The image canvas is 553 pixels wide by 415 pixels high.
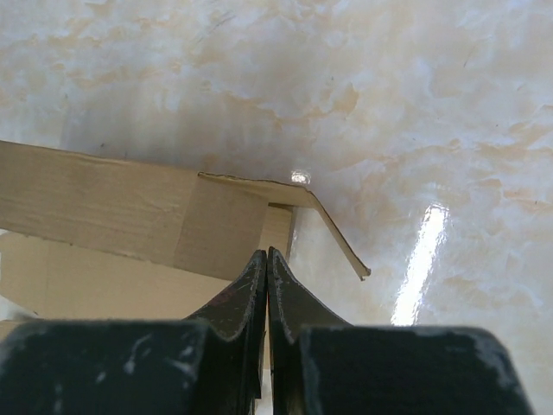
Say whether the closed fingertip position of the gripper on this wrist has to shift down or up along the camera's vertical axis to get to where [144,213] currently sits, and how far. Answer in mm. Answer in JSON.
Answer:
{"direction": "up", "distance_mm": 19}

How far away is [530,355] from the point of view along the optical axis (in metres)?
0.225

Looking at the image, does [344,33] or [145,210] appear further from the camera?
[344,33]

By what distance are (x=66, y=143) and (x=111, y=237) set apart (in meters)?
0.169

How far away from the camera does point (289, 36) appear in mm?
244

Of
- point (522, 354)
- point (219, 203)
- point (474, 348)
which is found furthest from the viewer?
point (522, 354)

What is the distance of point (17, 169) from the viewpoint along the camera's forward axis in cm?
18.9

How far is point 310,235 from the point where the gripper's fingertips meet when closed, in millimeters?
106

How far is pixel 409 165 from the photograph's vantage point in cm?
23.3

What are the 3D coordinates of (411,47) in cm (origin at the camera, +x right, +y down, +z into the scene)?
(9.2, -11.0, 22.8)

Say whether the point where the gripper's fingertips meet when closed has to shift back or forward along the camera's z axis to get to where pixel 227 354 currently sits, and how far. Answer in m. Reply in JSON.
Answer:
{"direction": "back", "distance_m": 0.108}

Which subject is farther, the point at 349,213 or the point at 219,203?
the point at 349,213

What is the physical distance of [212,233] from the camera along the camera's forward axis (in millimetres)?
166

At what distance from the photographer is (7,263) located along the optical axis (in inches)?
12.11

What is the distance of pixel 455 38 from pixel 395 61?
0.040 metres

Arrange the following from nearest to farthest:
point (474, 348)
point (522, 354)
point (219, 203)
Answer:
point (474, 348)
point (219, 203)
point (522, 354)

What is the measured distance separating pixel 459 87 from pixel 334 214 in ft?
0.389

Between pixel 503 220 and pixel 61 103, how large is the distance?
13.98 inches

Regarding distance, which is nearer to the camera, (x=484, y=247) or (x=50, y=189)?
(x=50, y=189)

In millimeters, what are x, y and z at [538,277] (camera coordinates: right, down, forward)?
(174, 45, 221)

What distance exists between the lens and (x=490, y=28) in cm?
21.7

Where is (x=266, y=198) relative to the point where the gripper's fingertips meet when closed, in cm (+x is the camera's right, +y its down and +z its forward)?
(-0.1, -2.6, 2.5)

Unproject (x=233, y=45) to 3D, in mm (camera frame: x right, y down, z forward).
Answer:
(-32, -124, 253)

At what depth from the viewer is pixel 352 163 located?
24.1cm

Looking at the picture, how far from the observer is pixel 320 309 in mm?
85

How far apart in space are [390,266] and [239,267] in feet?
0.412

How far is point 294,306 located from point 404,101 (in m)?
0.195
